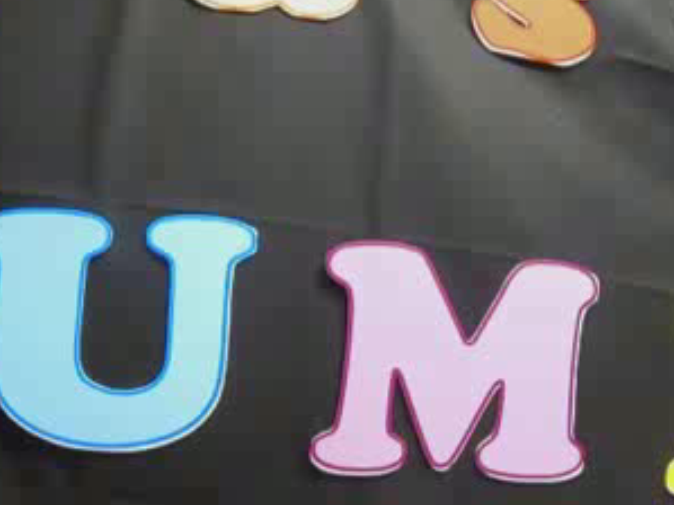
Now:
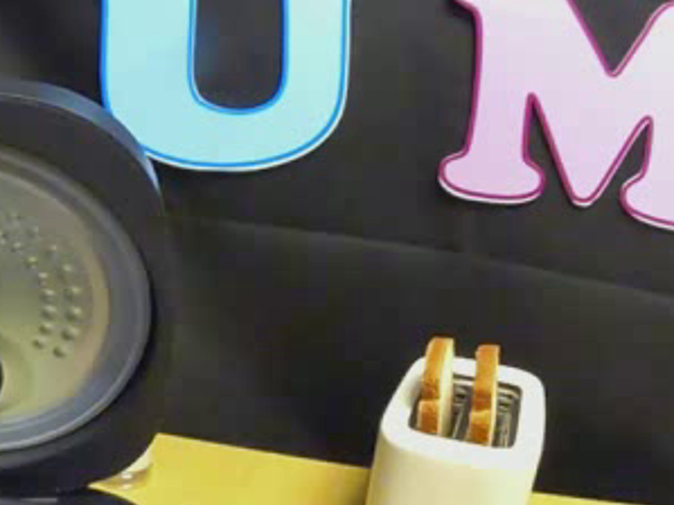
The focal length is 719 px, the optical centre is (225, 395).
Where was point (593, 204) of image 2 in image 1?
[451, 468]
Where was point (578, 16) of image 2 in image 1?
[440, 286]
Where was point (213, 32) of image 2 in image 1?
[101, 307]
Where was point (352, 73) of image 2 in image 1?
[231, 354]
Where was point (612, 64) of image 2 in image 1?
[468, 332]
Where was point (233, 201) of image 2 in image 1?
[116, 477]
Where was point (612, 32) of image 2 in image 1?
[469, 299]
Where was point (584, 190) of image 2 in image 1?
[443, 456]
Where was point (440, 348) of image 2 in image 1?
out of view
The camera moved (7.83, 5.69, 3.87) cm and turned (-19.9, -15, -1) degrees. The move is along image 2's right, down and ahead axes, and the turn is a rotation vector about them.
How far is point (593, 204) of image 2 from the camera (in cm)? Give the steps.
Same point in image 1: (451, 468)
Lens distortion: too large to triangulate
Depth ≈ 65.6 cm
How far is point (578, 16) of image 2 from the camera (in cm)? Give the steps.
Same point in image 1: (440, 286)
Lens distortion: too large to triangulate
Depth ≈ 58.5 cm
